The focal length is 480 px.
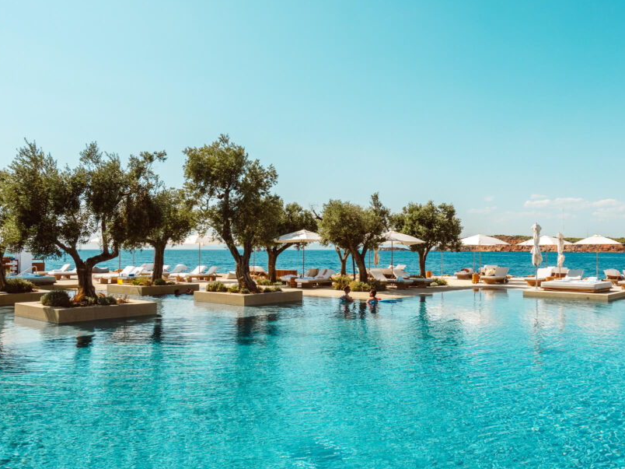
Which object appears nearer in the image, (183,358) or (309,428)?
(309,428)

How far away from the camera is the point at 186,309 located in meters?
18.7

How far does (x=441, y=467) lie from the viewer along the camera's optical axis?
5490 mm

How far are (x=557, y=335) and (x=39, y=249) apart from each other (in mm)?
15735

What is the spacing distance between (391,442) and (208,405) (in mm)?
2980

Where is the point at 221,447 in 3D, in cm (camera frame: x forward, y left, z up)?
(612, 113, -267)

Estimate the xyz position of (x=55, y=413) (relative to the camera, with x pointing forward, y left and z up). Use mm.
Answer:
(7279, 3738, -2608)

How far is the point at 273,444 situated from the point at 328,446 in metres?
0.70

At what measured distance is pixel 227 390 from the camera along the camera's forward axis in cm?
832

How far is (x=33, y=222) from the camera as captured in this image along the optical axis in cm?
1532

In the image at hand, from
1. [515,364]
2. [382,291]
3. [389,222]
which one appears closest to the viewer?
[515,364]

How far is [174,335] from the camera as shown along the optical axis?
1316cm

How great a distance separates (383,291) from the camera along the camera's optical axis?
24130 millimetres

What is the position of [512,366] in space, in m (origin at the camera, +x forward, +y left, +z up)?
(9.59, -4.09, -2.70)

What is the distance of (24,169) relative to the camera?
609 inches

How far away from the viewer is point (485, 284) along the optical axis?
29.3 metres

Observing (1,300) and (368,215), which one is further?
(368,215)

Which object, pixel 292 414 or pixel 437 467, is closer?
pixel 437 467

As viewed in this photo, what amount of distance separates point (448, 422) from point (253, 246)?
16.0 m

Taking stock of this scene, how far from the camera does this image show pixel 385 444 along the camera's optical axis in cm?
610

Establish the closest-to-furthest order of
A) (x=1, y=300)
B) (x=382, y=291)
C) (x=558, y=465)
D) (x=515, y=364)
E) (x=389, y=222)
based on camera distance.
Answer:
(x=558, y=465), (x=515, y=364), (x=1, y=300), (x=382, y=291), (x=389, y=222)

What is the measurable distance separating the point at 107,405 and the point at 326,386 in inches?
138

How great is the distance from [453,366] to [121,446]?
20.8 ft
